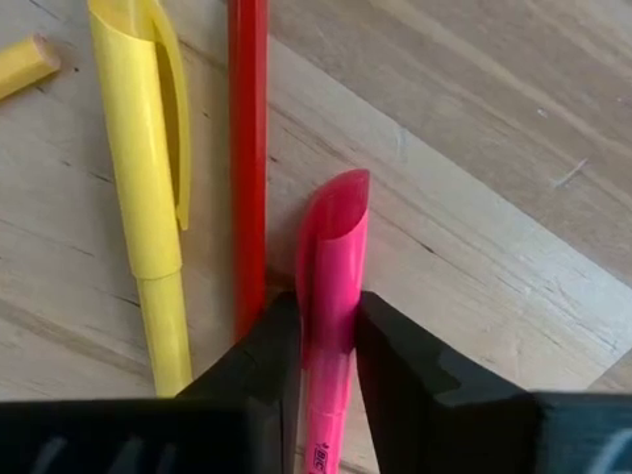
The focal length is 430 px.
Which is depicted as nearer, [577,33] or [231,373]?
[231,373]

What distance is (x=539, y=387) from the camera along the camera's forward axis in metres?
0.13

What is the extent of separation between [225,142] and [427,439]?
68mm

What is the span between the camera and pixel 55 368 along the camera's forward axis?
0.11 meters

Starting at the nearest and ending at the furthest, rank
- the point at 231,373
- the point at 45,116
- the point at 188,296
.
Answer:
the point at 231,373 → the point at 45,116 → the point at 188,296

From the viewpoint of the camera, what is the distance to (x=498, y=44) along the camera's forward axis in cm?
9.0

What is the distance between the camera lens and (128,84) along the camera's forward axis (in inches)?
3.02

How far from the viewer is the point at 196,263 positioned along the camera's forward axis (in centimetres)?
10.3

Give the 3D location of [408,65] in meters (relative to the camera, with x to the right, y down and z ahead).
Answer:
(0.019, -0.036, 0.090)

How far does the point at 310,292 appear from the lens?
0.10m

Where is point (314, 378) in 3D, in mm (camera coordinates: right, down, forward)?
(-1, 35, 106)

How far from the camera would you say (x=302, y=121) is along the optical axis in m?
0.09

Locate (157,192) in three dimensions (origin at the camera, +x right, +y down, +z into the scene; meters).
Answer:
(-0.033, -0.009, 0.086)

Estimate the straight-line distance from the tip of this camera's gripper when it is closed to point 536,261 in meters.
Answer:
0.05

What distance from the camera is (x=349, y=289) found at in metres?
0.10

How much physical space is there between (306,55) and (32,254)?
78 mm

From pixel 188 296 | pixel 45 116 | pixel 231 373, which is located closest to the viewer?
pixel 231 373

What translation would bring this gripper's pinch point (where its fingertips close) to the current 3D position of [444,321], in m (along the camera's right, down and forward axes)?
(0.030, 0.004, 0.006)

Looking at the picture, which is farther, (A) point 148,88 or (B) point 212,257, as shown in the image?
(B) point 212,257

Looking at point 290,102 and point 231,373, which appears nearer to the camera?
point 231,373

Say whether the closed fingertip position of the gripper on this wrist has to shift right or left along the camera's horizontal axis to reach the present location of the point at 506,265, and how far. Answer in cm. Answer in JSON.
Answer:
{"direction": "right", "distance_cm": 4.4}

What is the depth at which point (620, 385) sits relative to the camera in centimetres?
13.1

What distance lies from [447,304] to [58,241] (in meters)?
0.10

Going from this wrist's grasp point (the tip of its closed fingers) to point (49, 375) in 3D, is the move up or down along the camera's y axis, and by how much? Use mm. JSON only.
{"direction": "down", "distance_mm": 19}

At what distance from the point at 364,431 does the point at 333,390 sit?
0.03m

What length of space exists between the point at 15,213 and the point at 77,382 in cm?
5.0
